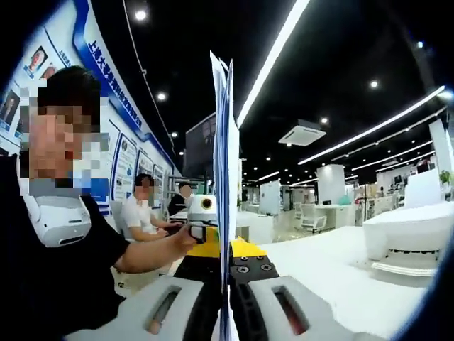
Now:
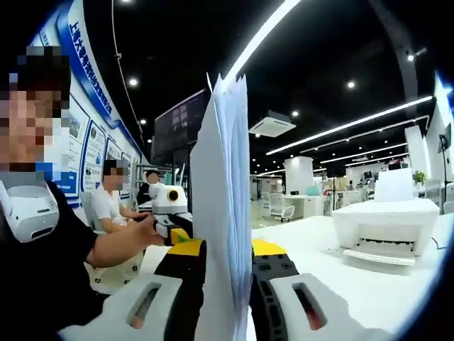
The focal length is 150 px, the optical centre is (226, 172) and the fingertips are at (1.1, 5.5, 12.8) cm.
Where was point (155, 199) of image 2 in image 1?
[190, 206]
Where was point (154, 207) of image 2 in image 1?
[188, 214]
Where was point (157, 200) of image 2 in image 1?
[191, 207]
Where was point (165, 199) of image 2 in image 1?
[199, 207]
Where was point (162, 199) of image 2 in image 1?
[196, 206]
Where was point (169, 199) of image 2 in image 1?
[202, 206]
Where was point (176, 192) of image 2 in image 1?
[210, 200]
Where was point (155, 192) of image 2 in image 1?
[190, 200]
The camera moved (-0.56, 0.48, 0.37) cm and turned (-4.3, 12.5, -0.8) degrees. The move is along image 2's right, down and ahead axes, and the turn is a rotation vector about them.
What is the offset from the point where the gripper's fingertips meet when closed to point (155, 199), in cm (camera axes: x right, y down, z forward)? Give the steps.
Same point in image 1: (190, 206)
Lens distortion: small
Corrected for the turn = (190, 206) rotated by (4.3, -12.5, 0.8) degrees = (153, 196)
Shift in y = 196 - 199 = -3 px, too small to triangulate
Depth by eye ~ 31.0 cm
Right of the camera ~ -16.0 cm
Down from the camera ~ 6.0 cm
From the fingertips = (right, down, depth) - fingertips = (-16.0, 6.0, 31.0) - (1.1, 5.5, 12.8) = (-17.1, 0.5, 18.2) cm
Is that point where the fingertips would close? no
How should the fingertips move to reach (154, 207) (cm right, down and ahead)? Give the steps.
Same point in image 1: (188, 214)
Lens distortion: small
Corrected for the turn = (188, 214) rotated by (4.3, -12.5, 0.8) degrees = (151, 204)
Shift in x = 151 - 154 = -3 px, too small to triangulate
Depth by eye ~ 30.4 cm
Right of the camera ~ -16.3 cm
Down from the camera ~ 7.9 cm
From the fingertips = (right, down, depth) - fingertips = (-16.3, 7.9, 30.4) - (1.1, 5.5, 12.8) = (-17.4, 2.4, 17.6) cm
Is that point where the fingertips would close? no
